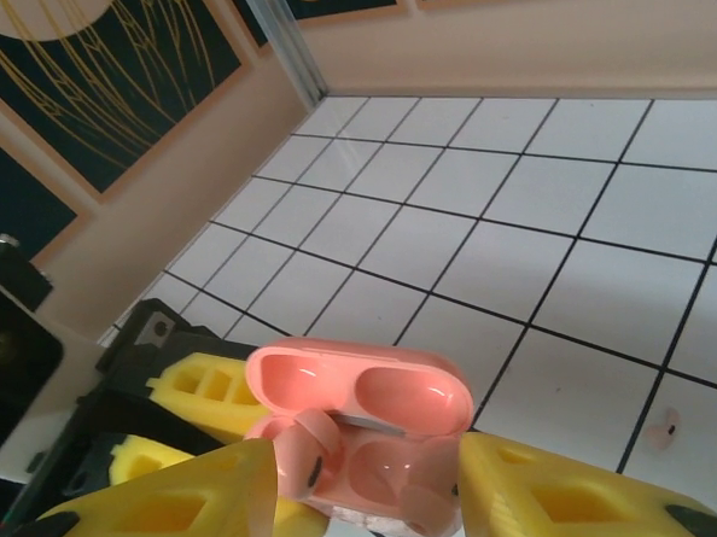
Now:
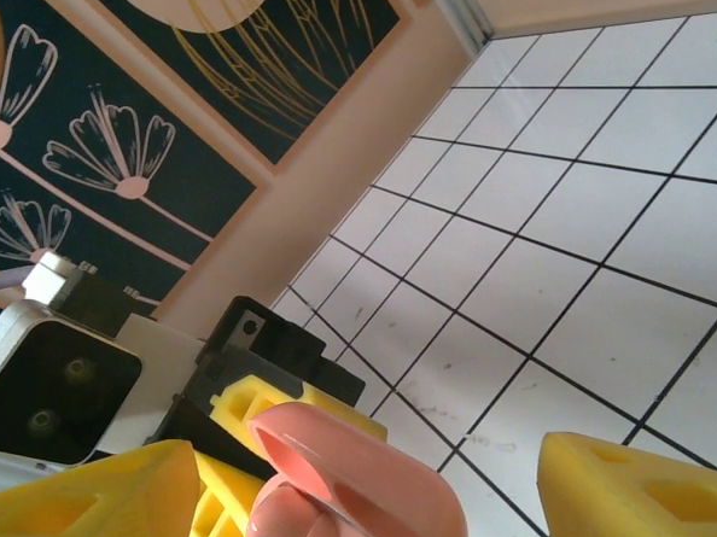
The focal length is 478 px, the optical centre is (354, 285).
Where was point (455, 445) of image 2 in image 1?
hidden
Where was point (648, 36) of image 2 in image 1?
[455, 109]
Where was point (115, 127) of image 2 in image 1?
out of view
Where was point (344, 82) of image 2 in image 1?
[183, 116]
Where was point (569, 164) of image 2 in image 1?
[398, 207]
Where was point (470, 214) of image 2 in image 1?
[311, 249]
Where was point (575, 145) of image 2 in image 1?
[402, 191]
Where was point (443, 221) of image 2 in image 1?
[285, 256]
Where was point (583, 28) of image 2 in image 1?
[405, 96]
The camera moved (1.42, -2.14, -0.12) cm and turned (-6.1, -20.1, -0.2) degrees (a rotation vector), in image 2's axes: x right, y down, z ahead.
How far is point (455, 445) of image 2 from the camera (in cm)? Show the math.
Same point in image 1: hidden, so can't triangulate
Estimated depth ≈ 40.1 cm
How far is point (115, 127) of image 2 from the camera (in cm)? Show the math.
Same point in image 1: out of view, so can't triangulate
Estimated depth ≈ 62.2 cm
